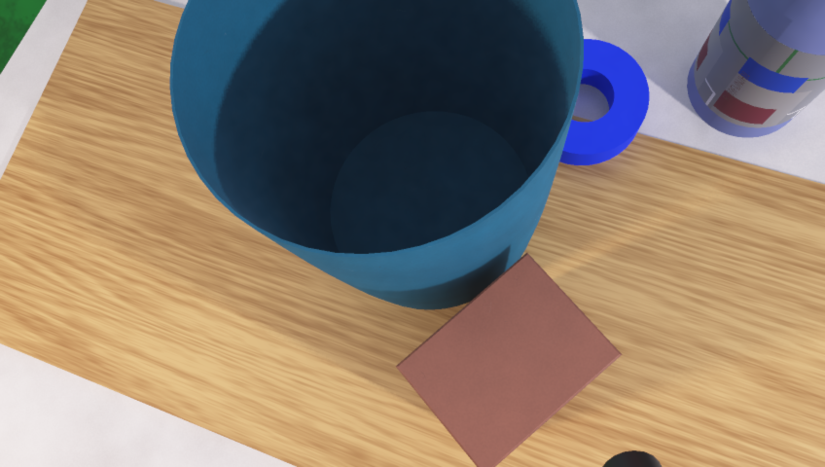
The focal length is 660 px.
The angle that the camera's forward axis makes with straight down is 15°.
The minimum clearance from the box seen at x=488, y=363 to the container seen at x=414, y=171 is 0.7 cm.
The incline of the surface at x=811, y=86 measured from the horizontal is 90°.
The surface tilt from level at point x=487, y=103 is 87°.
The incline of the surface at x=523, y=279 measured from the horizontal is 0°.
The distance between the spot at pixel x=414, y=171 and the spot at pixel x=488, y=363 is 17.0 cm.
